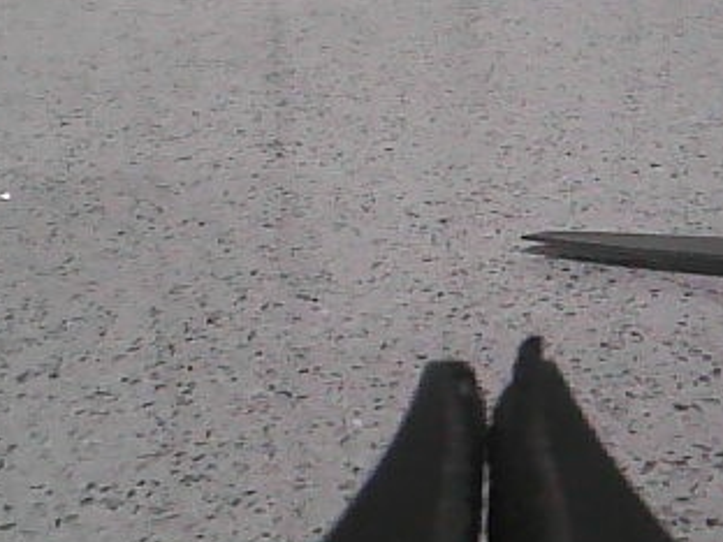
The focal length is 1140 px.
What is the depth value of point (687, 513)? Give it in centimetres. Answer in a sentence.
That's 23 cm.

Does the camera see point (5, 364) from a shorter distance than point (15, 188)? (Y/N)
Y

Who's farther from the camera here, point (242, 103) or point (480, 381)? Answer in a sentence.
That would be point (242, 103).

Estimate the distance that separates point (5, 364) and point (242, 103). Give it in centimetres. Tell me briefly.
About 15 cm, straight-line.

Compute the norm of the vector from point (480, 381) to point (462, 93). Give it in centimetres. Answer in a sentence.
I get 31 cm.

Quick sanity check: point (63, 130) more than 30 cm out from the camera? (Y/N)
Y

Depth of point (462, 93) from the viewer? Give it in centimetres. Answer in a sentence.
The camera is 41 cm from point (462, 93).

